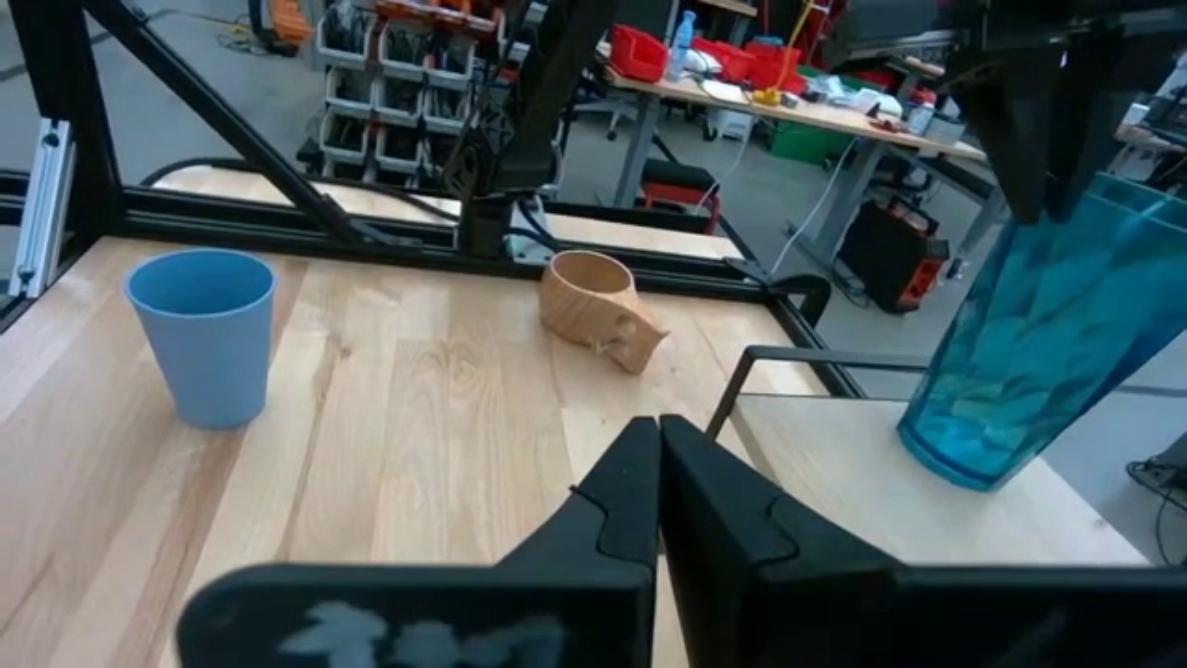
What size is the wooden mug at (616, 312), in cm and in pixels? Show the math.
Real size ≈ 13.1 cm
Endpoints: (544, 276), (664, 336)
Size in the image = sqrt((664 - 544)^2 + (336 - 276)^2) = 134 px
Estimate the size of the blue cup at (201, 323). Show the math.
Real size ≈ 12.2 cm
Endpoints: (201, 249), (201, 427)
Size in the image = 427 - 249 = 178 px
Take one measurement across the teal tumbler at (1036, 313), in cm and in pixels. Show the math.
Real size ≈ 8.1 cm
Endpoints: (988, 257), (1105, 394)
Size in the image = sqrt((1105 - 988)^2 + (394 - 257)^2) = 180 px
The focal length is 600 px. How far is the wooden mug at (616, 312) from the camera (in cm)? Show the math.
Depth = focal length * real size / size in the image = 600 * 13.1 / 134 = 58.7 cm
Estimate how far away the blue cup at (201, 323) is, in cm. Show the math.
Depth = focal length * real size / size in the image = 600 * 12.2 / 178 = 41.1 cm
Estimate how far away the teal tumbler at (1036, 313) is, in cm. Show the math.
Depth = focal length * real size / size in the image = 600 * 8.1 / 180 = 27.0 cm
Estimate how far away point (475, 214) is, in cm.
63.3
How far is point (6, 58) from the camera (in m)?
2.98
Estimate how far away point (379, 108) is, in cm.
202.5
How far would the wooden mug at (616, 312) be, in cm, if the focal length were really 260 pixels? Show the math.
Depth = focal length * real size / size in the image = 260 * 13.1 / 134 = 25.4 cm
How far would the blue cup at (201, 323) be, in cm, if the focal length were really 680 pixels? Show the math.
Depth = focal length * real size / size in the image = 680 * 12.2 / 178 = 46.6 cm
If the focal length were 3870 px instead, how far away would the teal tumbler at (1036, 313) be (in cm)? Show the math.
Depth = focal length * real size / size in the image = 3870 * 8.1 / 180 = 174.2 cm
